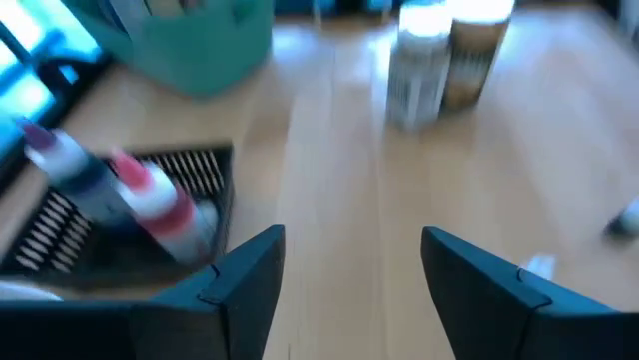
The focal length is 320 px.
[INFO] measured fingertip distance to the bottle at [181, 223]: 0.148 meters
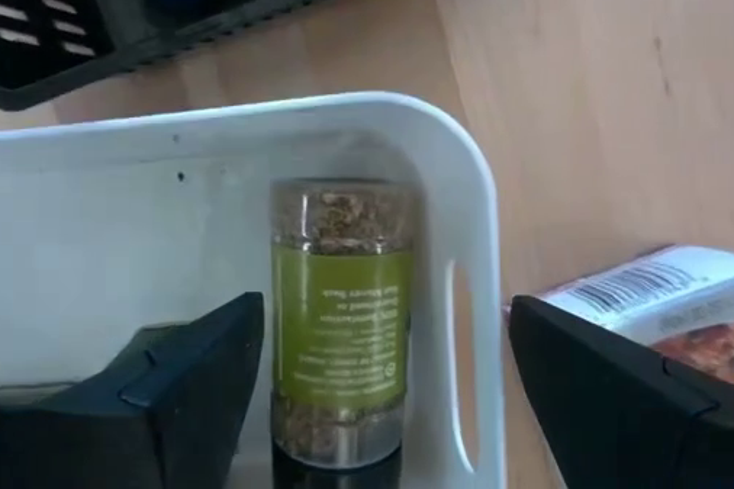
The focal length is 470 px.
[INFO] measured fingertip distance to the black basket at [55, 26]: 0.130 meters
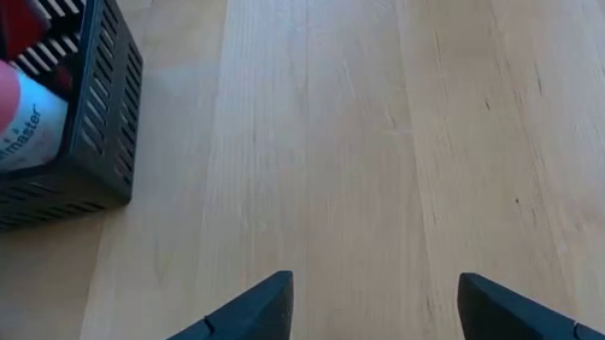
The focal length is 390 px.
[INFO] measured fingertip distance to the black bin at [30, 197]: 0.143 meters
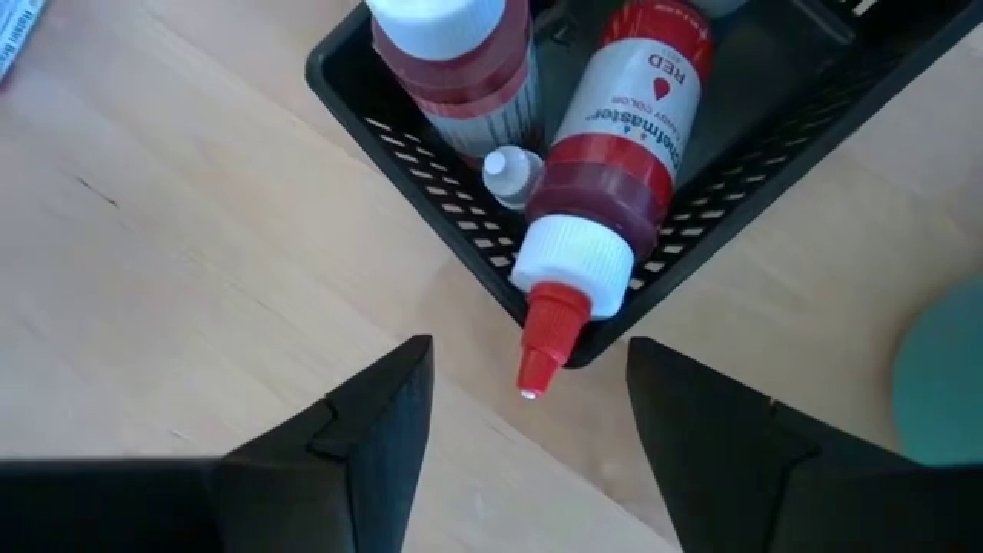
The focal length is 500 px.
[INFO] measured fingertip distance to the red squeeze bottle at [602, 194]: 0.042 meters
